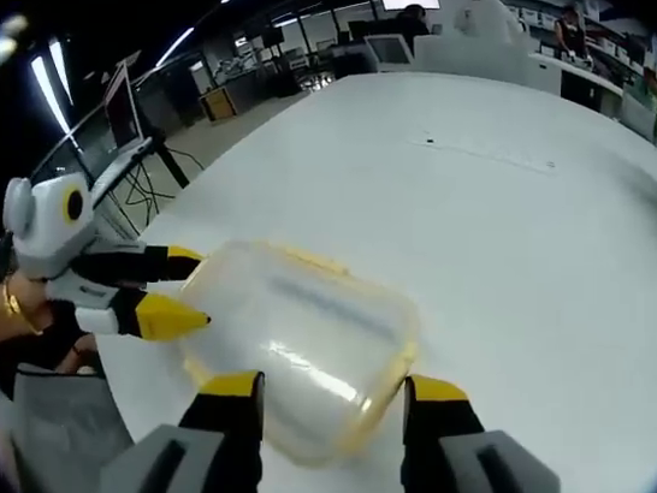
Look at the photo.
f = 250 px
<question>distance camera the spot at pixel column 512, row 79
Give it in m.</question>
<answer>Approximately 0.562 m.</answer>
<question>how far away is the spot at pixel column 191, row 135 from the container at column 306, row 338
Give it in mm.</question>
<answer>Approximately 5319 mm.</answer>
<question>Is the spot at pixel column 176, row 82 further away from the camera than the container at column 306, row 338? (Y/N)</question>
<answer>Y.</answer>
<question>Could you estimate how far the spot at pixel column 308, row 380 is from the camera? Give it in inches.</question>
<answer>Approximately 6.1 in.</answer>
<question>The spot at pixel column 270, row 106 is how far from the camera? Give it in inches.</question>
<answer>Approximately 141.0 in.</answer>
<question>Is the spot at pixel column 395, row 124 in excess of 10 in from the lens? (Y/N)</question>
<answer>Y.</answer>
